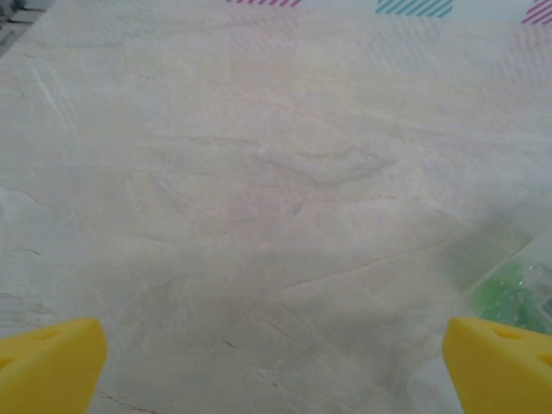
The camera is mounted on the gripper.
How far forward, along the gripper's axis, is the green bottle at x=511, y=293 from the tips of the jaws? Looks like 74 millimetres.
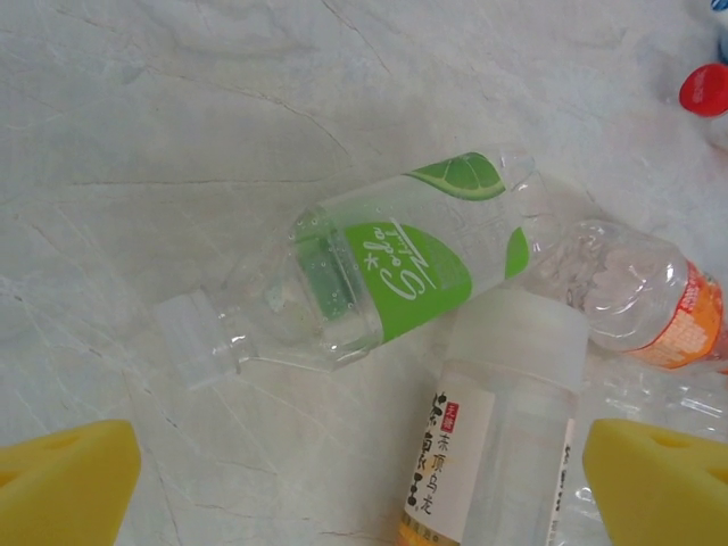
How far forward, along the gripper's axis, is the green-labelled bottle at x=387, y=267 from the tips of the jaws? Looks like 70 millimetres.
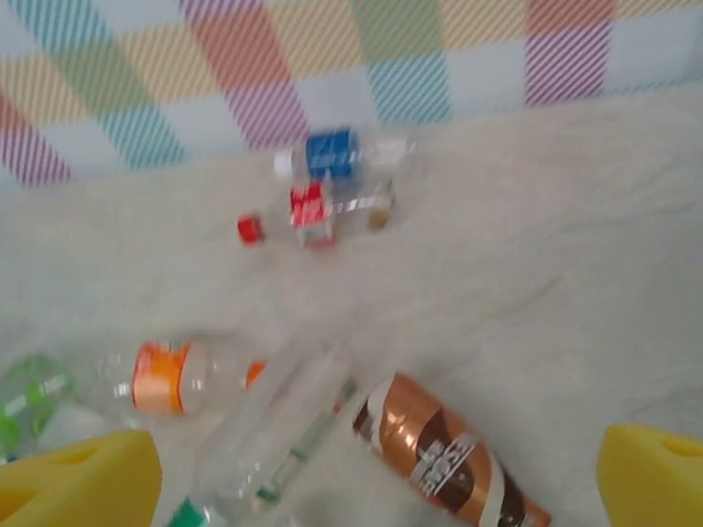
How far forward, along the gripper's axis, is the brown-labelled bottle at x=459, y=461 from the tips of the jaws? Looks like 163 millimetres.
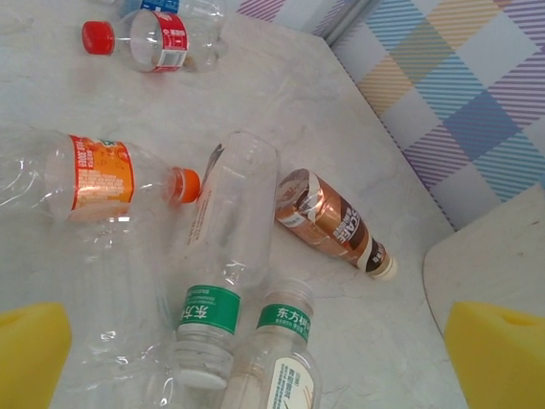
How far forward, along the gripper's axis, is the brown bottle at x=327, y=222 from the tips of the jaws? Looks like 240 millimetres.
